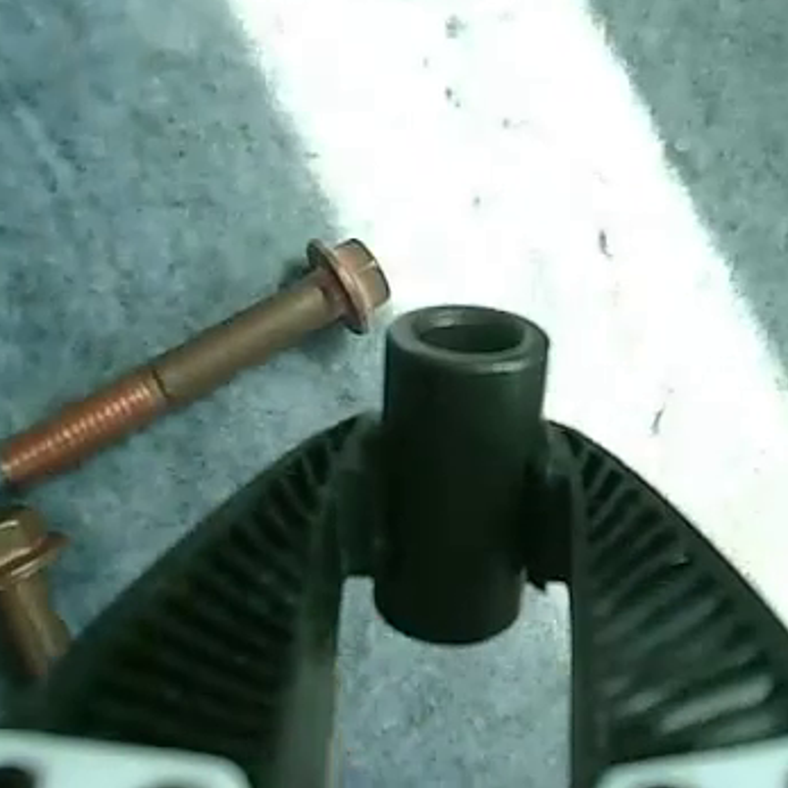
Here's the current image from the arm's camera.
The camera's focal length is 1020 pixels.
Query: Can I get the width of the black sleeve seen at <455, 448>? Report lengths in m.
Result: About 0.018 meters
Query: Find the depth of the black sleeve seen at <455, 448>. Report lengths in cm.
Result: About 11.2 centimeters
